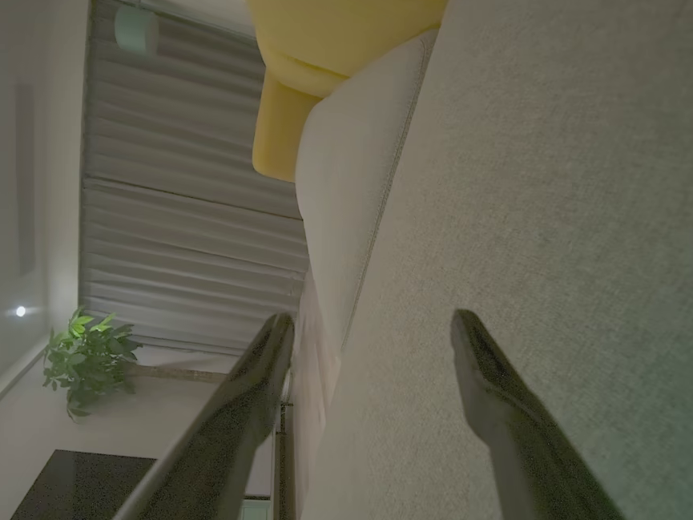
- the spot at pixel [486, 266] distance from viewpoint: 0.20 m
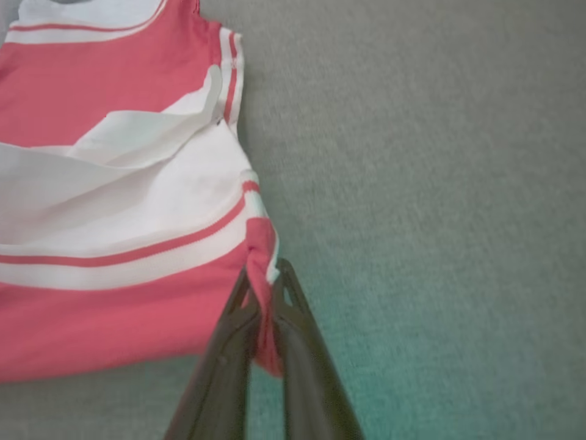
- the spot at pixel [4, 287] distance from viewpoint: 0.13 m
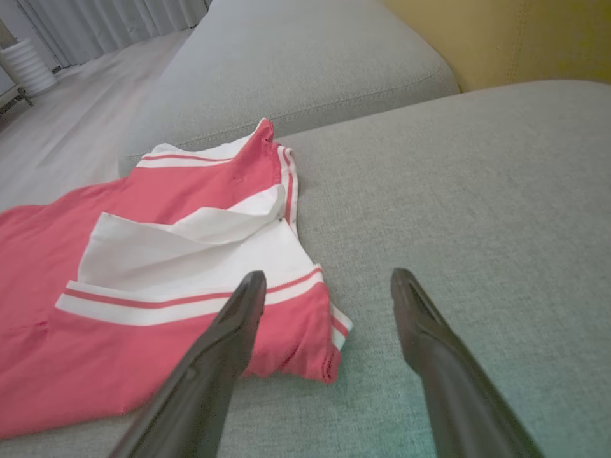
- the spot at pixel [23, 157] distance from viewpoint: 1.66 m
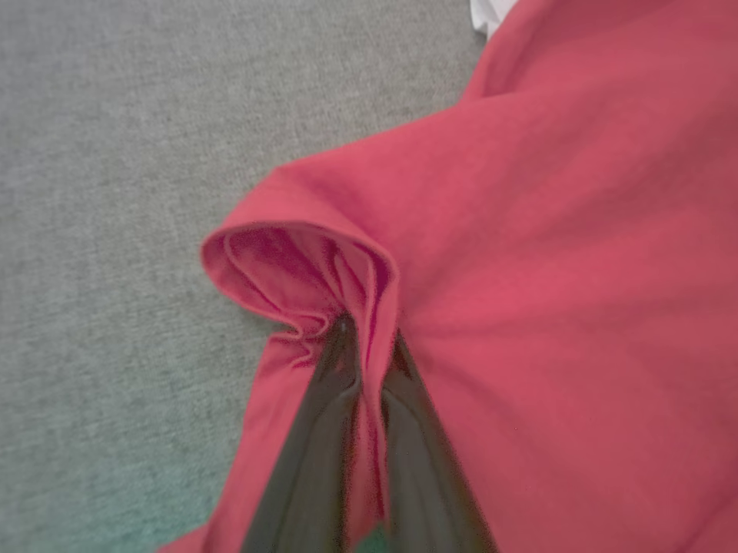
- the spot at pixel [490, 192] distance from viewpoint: 0.10 m
